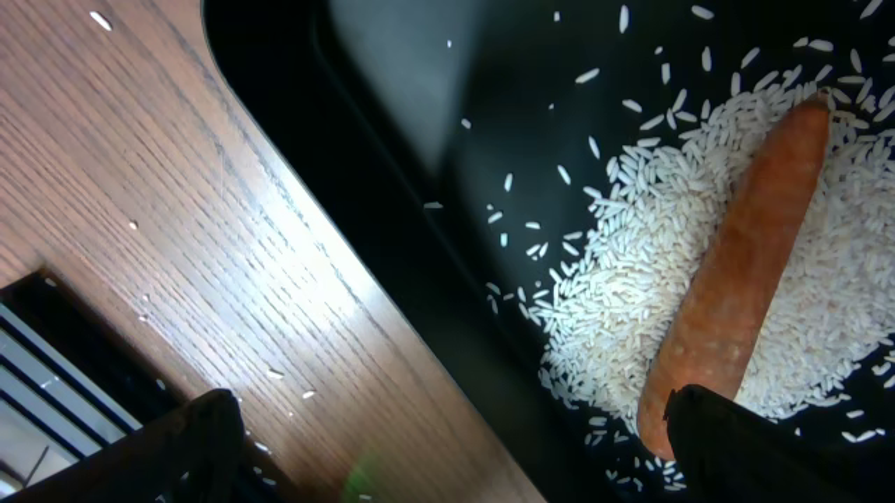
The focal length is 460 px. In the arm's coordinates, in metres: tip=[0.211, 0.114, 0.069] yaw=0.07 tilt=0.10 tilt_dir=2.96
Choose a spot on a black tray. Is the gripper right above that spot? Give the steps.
Black tray: at (355, 88)
Where the gripper would land: (470, 255)
Offset right in the picture ≈ -0.038 m
Offset up in the picture ≈ 0.057 m
Picture right, in the arm's axes = (cos(yaw), sin(yaw)) = (cos(0.07), sin(0.07)) = (0.998, 0.070)
Picture up, in the arm's axes = (-sin(yaw), cos(yaw)) = (-0.070, 0.998)
Move = offset right * picture right + offset up * picture up = -0.038 * (0.998, 0.070) + 0.057 * (-0.070, 0.998) = (-0.042, 0.054) m
Target = tip + move = (0.211, 0.114) + (-0.042, 0.054) = (0.169, 0.168) m
Length of the move = sqrt((-0.042)^2 + 0.054^2) = 0.068 m
Lined up (within 0.02 m)? 0.068 >= 0.02, so no
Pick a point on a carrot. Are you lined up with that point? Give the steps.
Carrot: at (706, 348)
Where the gripper would land: (470, 255)
Offset right in the picture ≈ 0.078 m
Offset up in the picture ≈ -0.018 m
Picture right, in the arm's axes = (cos(yaw), sin(yaw)) = (cos(0.07), sin(0.07)) = (0.998, 0.070)
Picture up, in the arm's axes = (-sin(yaw), cos(yaw)) = (-0.070, 0.998)
Move = offset right * picture right + offset up * picture up = 0.078 * (0.998, 0.070) + (-0.018) * (-0.070, 0.998) = (0.079, -0.013) m
Target = tip + move = (0.211, 0.114) + (0.079, -0.013) = (0.290, 0.101) m
Length of the move = sqrt(0.079^2 + (-0.013)^2) = 0.080 m
Lined up (within 0.02 m)? 0.080 >= 0.02, so no
